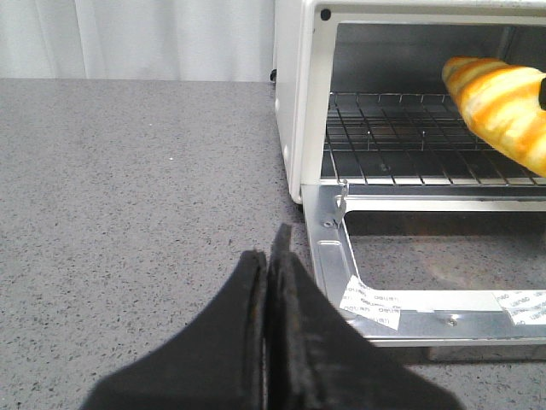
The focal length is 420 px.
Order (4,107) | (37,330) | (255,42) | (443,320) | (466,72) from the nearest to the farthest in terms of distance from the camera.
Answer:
(443,320) < (37,330) < (466,72) < (4,107) < (255,42)

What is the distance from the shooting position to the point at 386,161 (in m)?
0.456

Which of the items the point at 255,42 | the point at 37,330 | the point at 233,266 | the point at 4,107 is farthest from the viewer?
the point at 255,42

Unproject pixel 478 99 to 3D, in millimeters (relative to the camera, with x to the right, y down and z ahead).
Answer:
(169, -72, 349)

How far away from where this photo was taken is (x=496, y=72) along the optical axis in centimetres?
35.5

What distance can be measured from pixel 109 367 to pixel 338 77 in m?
0.431

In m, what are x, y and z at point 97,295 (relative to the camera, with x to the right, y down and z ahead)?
(-0.134, 0.083, 0.322)

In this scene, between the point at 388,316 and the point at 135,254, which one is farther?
the point at 135,254

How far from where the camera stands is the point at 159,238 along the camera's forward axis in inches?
14.87

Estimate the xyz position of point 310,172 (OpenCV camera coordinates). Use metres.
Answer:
(0.033, -0.013, 0.377)

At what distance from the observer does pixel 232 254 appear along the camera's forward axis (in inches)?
14.27

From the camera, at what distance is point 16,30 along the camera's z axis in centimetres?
66.4

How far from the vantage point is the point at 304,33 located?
306 millimetres

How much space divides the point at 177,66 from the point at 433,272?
1.777 feet

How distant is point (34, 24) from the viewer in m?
0.660

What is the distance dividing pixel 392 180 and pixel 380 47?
0.724 feet

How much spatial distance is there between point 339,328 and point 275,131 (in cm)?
50.3

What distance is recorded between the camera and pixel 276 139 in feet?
1.808

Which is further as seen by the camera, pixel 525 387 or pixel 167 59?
pixel 167 59

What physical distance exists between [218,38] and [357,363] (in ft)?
2.262

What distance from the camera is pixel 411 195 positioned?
1.238ft

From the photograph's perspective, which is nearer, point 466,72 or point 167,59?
point 466,72

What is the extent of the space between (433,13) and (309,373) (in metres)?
0.304
